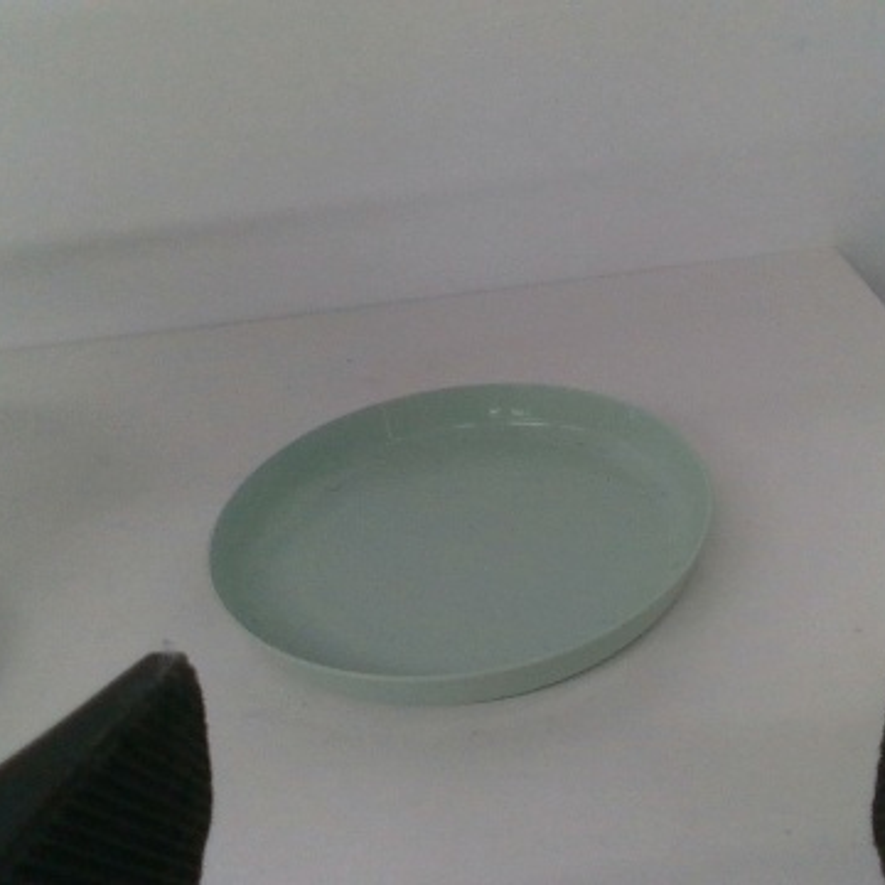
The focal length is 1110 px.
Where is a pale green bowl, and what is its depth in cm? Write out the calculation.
Position in the image: (465, 539)
Edge pixels: (212, 543), (704, 543)
Size in pixels = 704 - 212 = 492 px
Real size: about 18.0 cm
Depth = focal length * real size / size in pixels = 1110 * 18.0 / 492 = 40.6 cm
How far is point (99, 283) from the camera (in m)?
0.632
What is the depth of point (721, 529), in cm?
41.9
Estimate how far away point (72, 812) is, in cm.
8.6
